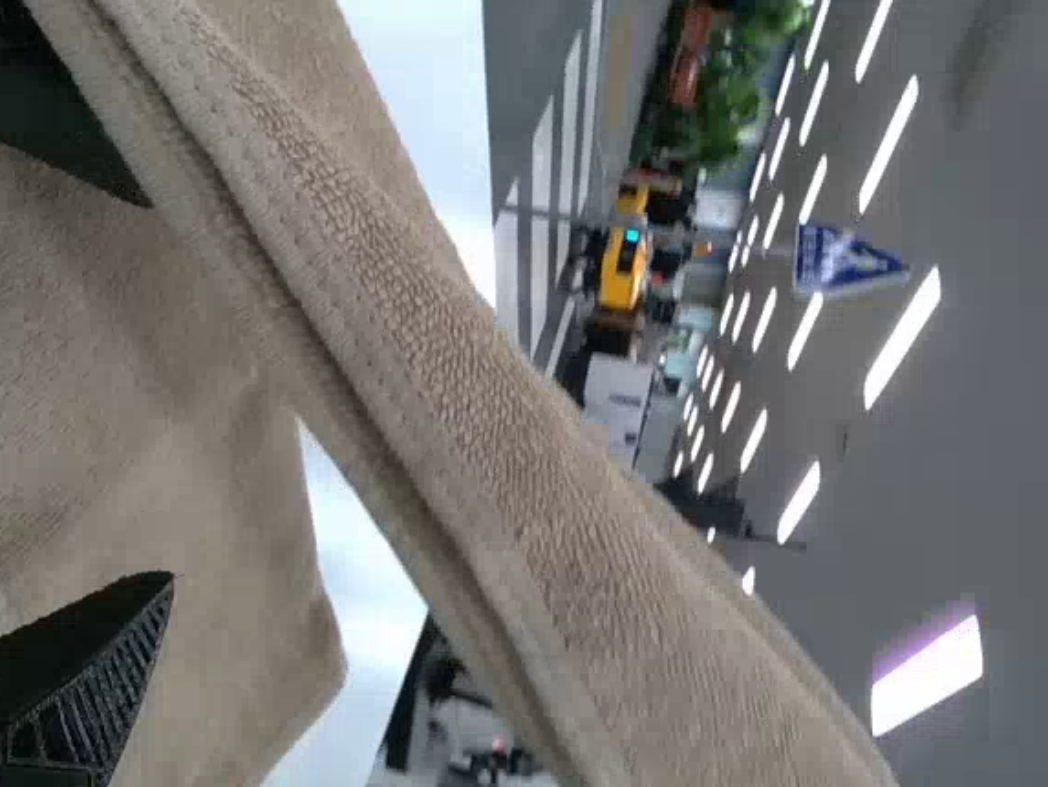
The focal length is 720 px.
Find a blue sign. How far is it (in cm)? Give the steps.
Pixel: (838, 262)
Edge pixels: (796, 258), (906, 264)
Size in pixels = √((906 - 796)² + (264 - 258)²) = 110 px
True size ≈ 46.2 cm
Distance from the camera = focal length × true size / size in pixels = 720 × 46.2 / 110 = 302.4 cm
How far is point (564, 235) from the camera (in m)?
6.76
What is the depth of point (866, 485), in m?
5.13
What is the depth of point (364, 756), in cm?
65.6
